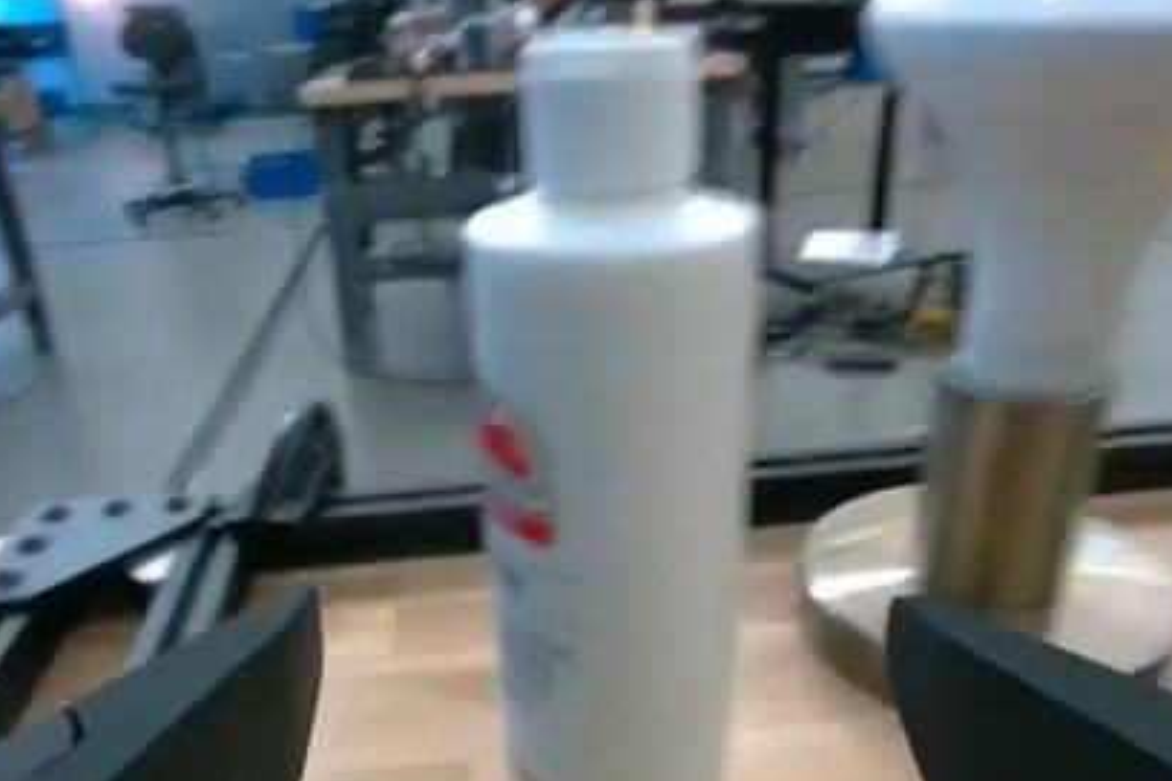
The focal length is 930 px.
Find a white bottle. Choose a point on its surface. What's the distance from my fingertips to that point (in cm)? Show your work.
Where the fingertips would meet: at (608, 631), depth ≈ 11.0 cm
White bottle: at (613, 259), depth ≈ 13.8 cm
Forward = object depth − fingertip depth = 13.8 − 11.0 = 2.8 cm
Right of the fingertips ≈ 0.3 cm
Down from the fingertips ≈ -5.0 cm
Total distance = √(forward² + right² + down²) = √(2.8² + 0.3² + (-5.0)²) = 5.7 cm
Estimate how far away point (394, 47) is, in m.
2.723
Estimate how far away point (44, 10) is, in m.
4.280
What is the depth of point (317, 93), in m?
2.520
